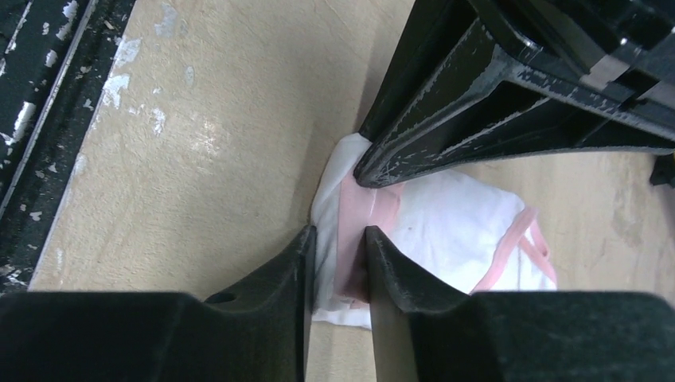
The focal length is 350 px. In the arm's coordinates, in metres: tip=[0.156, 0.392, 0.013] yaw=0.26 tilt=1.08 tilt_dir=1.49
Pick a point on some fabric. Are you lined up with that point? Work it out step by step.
Fabric: pixel (460, 224)
Where the gripper would land if it went straight down: (340, 232)
Gap right in the image ≈ 0.074 m
Gap up in the image ≈ 0.003 m
Image right, in the arm's axes = (cos(yaw), sin(yaw)) = (cos(0.26), sin(0.26)) = (0.966, 0.257)
Image up, in the arm's axes = (-sin(yaw), cos(yaw)) = (-0.257, 0.966)
Move = gap right × image right + gap up × image up = 0.074 × (0.966, 0.257) + 0.003 × (-0.257, 0.966) = (0.071, 0.022) m
Target = tip + move = (0.156, 0.392) + (0.071, 0.022) = (0.227, 0.414) m
Length of the move = √(0.071² + 0.022²) = 0.074 m
Lined up (within 0.02 m)? 0.074 ≥ 0.02, so no
